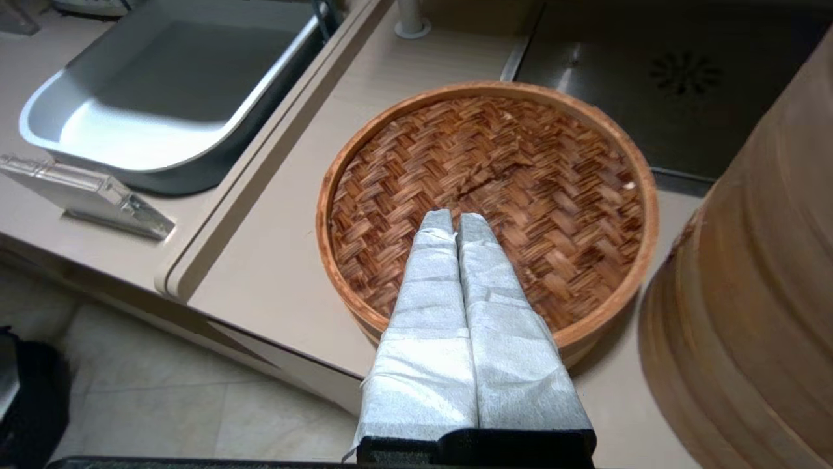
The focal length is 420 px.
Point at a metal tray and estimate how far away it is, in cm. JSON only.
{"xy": [162, 98], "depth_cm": 65.5}
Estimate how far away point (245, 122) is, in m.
0.531
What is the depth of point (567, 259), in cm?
30.9
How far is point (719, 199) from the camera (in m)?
0.251
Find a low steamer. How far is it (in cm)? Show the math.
Pixel: (552, 169)
Opposite edges: (318, 196), (657, 241)
Span in the image = √((657 − 318)² + (241 − 196)²) = 342 px
Physical span ≈ 26.8 cm
Depth = focal length × physical span ÷ span in the image = 420 × 26.8 ÷ 342 = 32.9 cm
